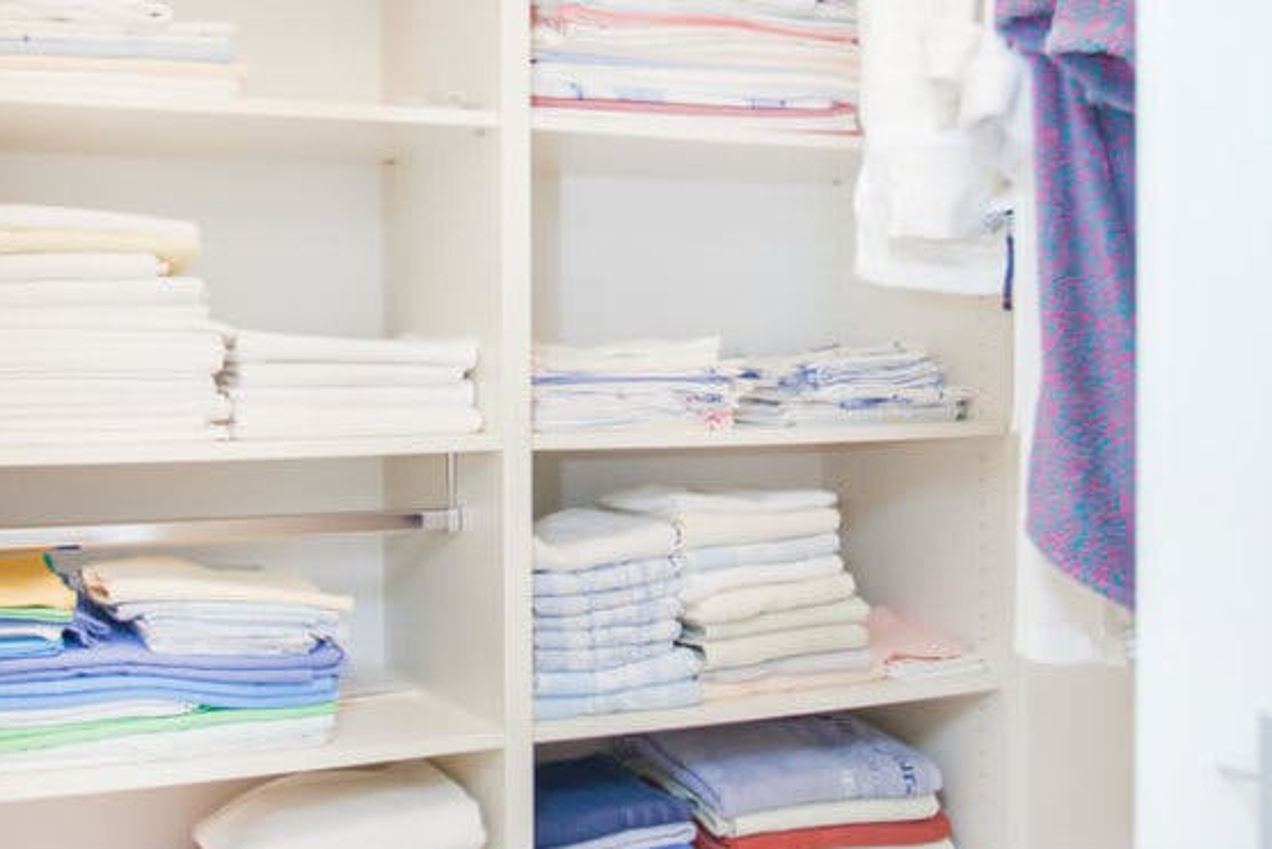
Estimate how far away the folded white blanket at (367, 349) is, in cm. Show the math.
Edges: (226, 346), (477, 357)
Actual span ~ 26.5 cm
Apparent span = sqrt((477 - 226)**2 + (357 - 346)**2) = 251 px
Focal length ~ 1640 px
Depth = focal length * actual span / apparent span = 1640 * 26.5 / 251 = 173.1 cm
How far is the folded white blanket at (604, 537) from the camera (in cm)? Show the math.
Edges: (533, 541), (676, 541)
Actual span ~ 16.4 cm
Apparent span = 676 - 533 = 143 px
Depth = focal length * actual span / apparent span = 1640 * 16.4 / 143 = 188.1 cm
